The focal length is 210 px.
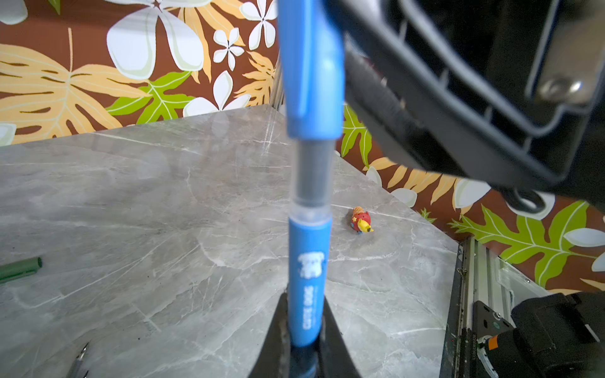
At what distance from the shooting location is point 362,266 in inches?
15.63

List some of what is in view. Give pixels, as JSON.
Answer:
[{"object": "blue pen cap", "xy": [309, 65]}]

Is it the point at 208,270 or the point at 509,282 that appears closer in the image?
the point at 208,270

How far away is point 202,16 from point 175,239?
0.447 meters

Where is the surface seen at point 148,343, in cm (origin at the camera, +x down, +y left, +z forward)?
(16.2, 16.9, 23.5)

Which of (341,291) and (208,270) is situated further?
(341,291)

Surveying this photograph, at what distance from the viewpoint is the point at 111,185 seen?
35.4 cm

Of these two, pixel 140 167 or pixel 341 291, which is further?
pixel 140 167

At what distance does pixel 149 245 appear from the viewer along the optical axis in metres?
0.307

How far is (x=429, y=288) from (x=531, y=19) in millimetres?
458

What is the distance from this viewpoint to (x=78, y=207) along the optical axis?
0.313 metres

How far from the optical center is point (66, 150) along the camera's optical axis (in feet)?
1.228

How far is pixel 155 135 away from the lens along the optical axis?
469mm

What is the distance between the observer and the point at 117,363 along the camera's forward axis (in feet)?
0.714

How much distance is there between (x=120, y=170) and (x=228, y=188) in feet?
0.610

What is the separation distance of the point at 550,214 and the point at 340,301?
50.6 cm

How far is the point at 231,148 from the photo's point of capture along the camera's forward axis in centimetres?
52.4

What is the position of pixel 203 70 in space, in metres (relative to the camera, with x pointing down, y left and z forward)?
(-0.272, 0.245, 0.532)
